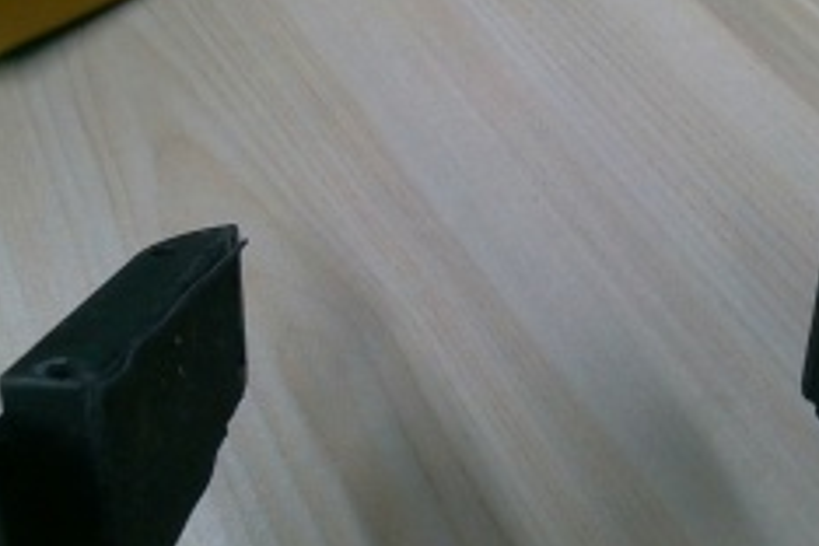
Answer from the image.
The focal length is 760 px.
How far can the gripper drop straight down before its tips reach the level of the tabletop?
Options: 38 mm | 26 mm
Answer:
26 mm
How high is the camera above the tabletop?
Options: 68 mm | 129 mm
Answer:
129 mm
